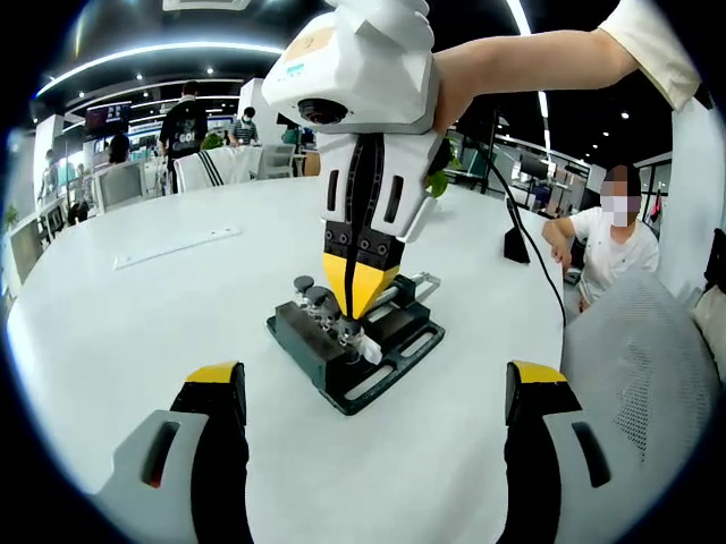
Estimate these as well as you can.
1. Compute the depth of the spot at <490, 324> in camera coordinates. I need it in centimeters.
28.8 centimeters
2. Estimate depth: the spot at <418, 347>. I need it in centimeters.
24.1 centimeters
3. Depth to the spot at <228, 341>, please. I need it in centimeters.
20.6 centimeters
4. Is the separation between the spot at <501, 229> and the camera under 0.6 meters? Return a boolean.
False
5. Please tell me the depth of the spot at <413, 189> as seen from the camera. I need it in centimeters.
12.3 centimeters
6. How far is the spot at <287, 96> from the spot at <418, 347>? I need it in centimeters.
24.3 centimeters
